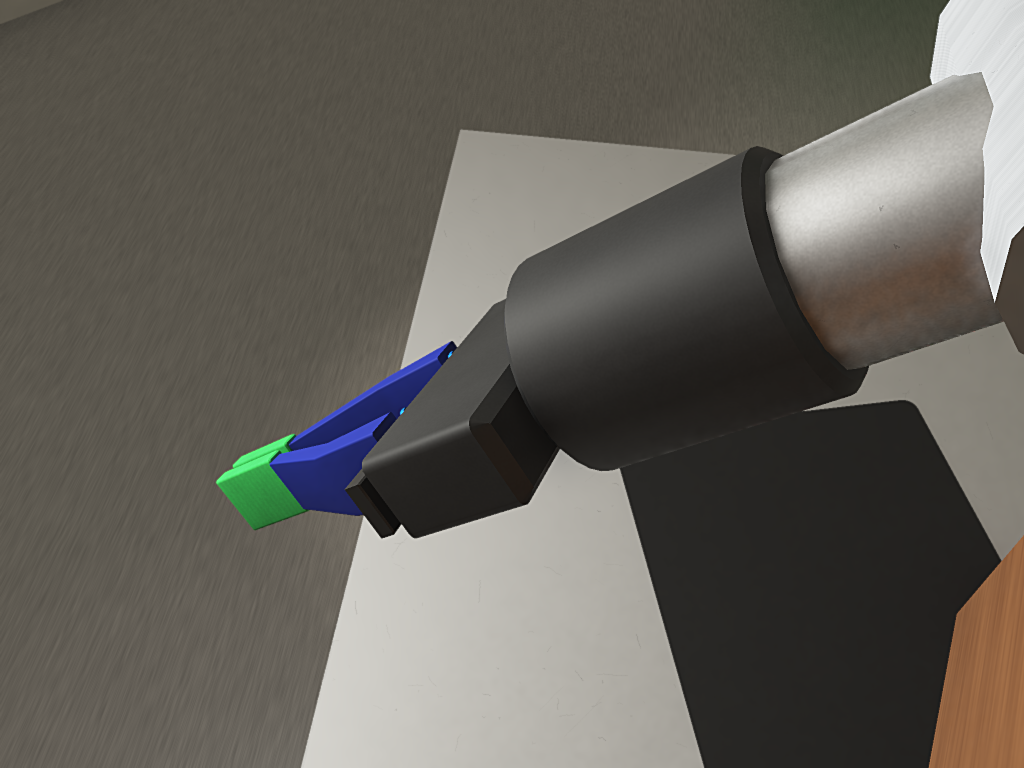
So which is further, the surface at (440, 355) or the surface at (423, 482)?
The surface at (440, 355).
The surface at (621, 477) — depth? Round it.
28 inches.
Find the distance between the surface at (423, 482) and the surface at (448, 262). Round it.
24 inches.
